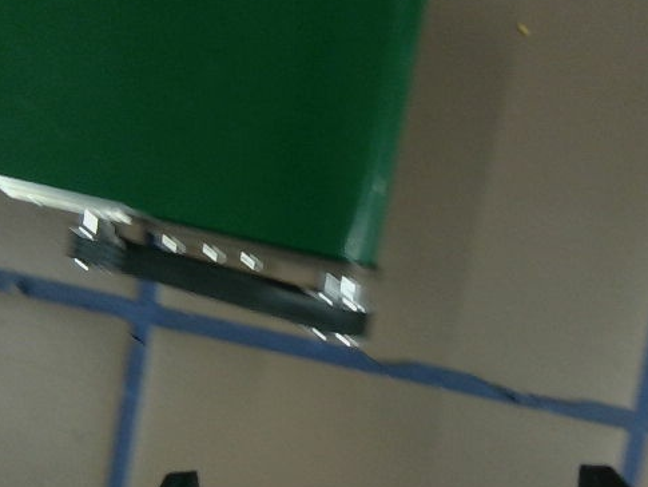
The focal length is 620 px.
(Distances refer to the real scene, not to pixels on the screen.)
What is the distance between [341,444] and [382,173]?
14.1 centimetres

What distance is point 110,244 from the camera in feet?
0.809

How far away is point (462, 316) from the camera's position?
11.58 inches

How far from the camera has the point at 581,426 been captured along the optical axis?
29.6 centimetres

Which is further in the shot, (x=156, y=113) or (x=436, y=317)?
(x=436, y=317)

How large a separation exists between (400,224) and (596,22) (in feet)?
0.425

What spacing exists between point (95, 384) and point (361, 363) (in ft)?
0.419

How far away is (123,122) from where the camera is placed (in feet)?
0.763

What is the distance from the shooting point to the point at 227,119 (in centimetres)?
23.0

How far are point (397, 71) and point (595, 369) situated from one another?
0.578 feet

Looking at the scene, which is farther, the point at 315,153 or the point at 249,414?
the point at 249,414

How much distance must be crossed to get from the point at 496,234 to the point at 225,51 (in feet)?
0.486

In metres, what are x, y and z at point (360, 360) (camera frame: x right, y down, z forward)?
(0.017, 0.056, 0.294)

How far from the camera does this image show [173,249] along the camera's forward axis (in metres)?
0.255

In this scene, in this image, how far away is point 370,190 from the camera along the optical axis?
0.750ft

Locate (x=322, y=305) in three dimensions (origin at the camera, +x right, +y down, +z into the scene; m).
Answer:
(0.000, 0.024, 0.234)

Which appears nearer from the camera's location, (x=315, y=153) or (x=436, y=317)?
(x=315, y=153)

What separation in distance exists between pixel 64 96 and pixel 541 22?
0.685 feet

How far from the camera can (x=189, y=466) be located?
299mm

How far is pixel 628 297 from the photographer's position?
0.957 ft

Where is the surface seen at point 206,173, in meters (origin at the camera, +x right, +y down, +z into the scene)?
(-0.043, -0.026, 0.231)
